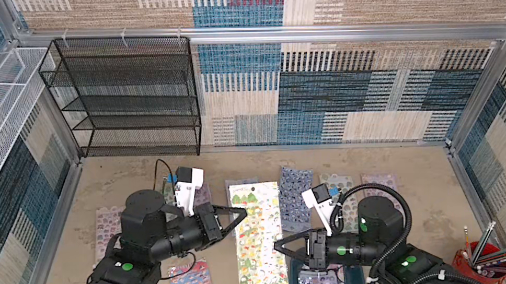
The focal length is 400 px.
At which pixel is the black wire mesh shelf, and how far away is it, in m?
(117, 95), 1.120 m
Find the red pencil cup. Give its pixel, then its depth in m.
(494, 262), 0.870 m
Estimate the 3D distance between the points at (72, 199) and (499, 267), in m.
1.09
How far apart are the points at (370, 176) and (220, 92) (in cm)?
49.7
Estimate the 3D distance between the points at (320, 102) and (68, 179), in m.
0.80
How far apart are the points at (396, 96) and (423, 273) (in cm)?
69.7
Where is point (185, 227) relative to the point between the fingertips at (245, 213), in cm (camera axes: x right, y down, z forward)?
-9.9, 1.8, -7.6
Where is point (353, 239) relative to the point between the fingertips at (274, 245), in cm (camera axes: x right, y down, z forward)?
13.2, -1.9, -6.2
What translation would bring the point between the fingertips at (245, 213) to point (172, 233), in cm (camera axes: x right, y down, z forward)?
-11.8, 2.7, -8.7
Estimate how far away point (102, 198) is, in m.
1.12
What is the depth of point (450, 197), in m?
1.12
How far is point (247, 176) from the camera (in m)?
1.17
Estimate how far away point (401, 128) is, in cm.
123.7
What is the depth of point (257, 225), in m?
0.75
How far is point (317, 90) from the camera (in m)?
1.12
